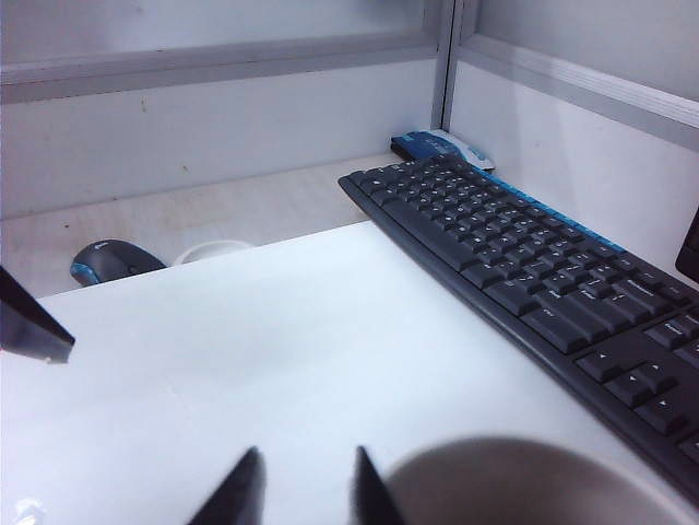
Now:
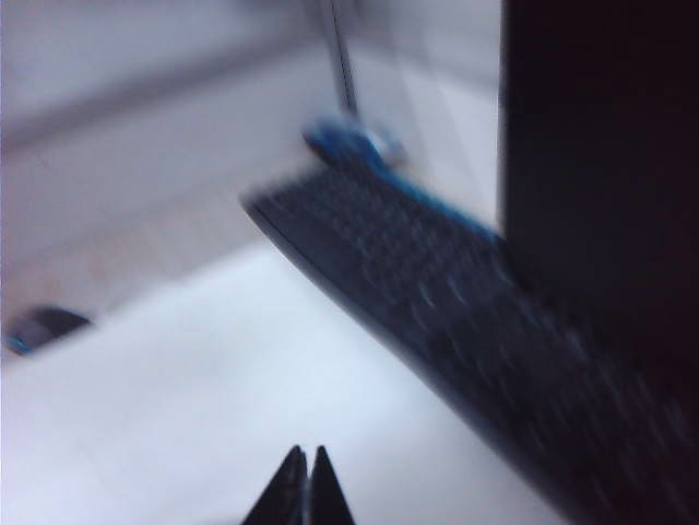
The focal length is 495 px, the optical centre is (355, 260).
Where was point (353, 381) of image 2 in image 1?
[463, 368]
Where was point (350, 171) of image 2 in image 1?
[453, 169]
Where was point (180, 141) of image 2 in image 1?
[276, 114]
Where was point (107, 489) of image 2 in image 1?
[188, 425]
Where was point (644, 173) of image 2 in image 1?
out of view
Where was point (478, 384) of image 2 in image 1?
[626, 392]
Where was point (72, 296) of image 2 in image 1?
[143, 240]
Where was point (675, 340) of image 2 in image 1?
out of view
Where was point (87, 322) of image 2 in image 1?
[161, 264]
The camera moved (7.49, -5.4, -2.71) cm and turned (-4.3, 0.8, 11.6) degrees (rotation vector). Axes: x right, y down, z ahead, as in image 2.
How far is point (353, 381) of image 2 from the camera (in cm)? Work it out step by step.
Same point in image 1: (463, 368)
Lens distortion: small
Without the rotation = (463, 368) rotated by (4.3, -0.8, -11.6) degrees = (470, 307)
Shift in x = 470 - 353 = 117 px
Pixels from centre = 470 - 355 = 115 px
Depth = (focal length · move right - pixels from centre · move ahead) / shift = (495 · 7.49 - 115 · (-2.71)) / 117 = (3707.55 - (-311.65)) / 117 = 4019.2 / 117 = 34.4 cm
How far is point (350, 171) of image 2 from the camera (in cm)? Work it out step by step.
Same point in image 1: (453, 169)
Lens distortion: small
Without the rotation = (453, 169) rotated by (4.3, -0.8, -11.6) degrees = (423, 113)
Shift in x = 423 - 350 = 73 px
Pixels from centre = 423 - 355 = 68 px
Depth = (focal length · move right - pixels from centre · move ahead) / shift = (495 · 7.49 - 68 · (-2.71)) / 73 = (3707.55 - (-184.28)) / 73 = 3891.83 / 73 = 53.3 cm
